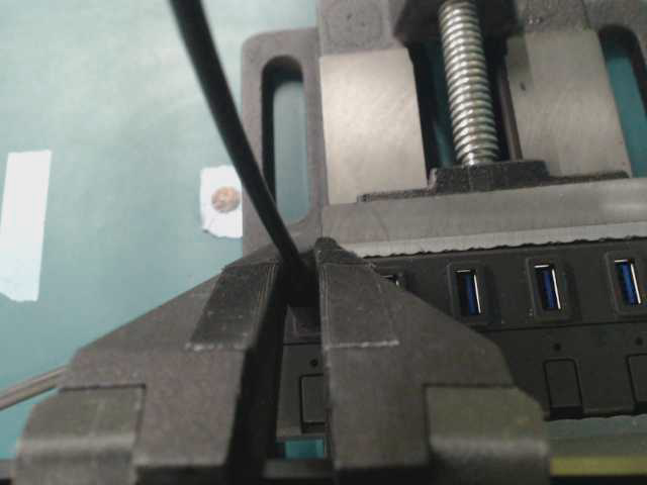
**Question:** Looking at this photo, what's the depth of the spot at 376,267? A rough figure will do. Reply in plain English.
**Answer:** It's about 7 inches away.

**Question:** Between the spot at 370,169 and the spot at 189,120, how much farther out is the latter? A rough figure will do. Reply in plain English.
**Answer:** Around 2 inches, I think.

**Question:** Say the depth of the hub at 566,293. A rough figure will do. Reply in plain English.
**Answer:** The hub at 566,293 sits about 7 inches away.

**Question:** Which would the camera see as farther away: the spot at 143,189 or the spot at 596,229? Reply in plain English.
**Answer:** The spot at 143,189 is the more distant one.

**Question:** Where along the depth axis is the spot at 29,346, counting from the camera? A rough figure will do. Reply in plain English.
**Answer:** Its depth is about 9 inches.

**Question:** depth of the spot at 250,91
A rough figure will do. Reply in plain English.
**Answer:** Somewhere near 10 inches.

